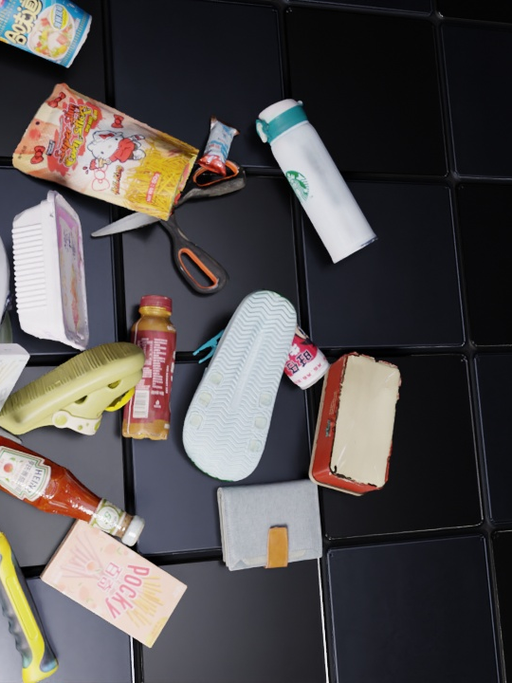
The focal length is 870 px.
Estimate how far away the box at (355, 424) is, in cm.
111.7
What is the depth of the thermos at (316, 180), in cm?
116.7
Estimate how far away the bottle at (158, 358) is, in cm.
106.9
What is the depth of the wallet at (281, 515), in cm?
109.6
